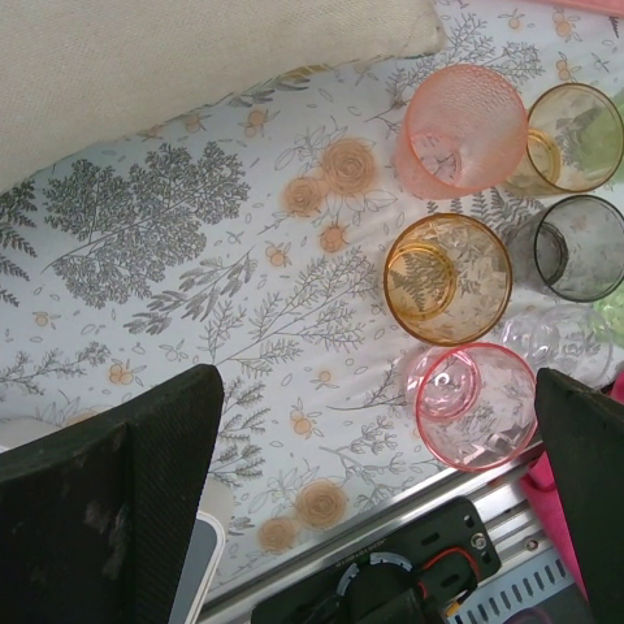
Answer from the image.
If this image were split down the middle into two tiles, which tile would lack the part of the cream fabric pillow near (63, 77), right or left?
=> right
If this photo were rotated 180 degrees, which side would the cream fabric pillow near (63, 77) be on, left or right?
=> right
